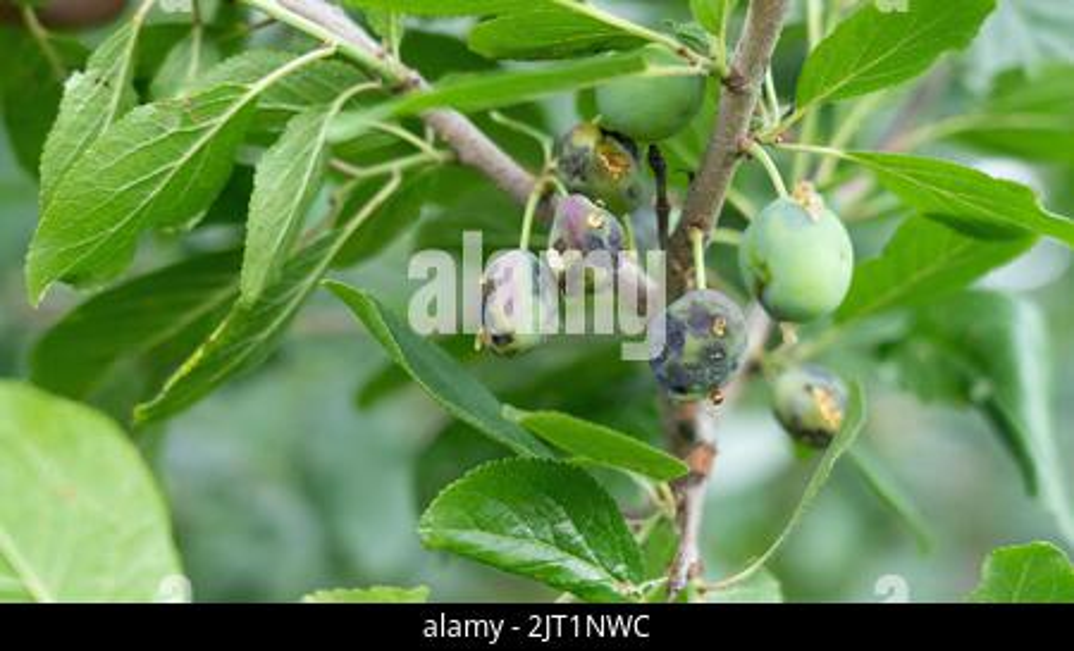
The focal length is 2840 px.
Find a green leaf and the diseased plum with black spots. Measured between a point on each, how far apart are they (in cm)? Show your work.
Green leaf: pixel (142, 182), depth ≈ 65.5 cm
Diseased plum with black spots: pixel (698, 344), depth ≈ 63.4 cm
Difference in the image plane ≈ 13.2 cm
Depth difference = 65.5 - 63.4 = 2.1 cm
Distance = √(difference in the image plane² + depth difference²) = √(13.2² + 2.1²) = 13.4 cm
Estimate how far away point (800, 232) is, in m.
0.624
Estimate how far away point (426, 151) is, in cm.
71.5
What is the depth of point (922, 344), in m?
0.906
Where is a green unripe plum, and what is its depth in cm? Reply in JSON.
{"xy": [798, 258], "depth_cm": 62.3}
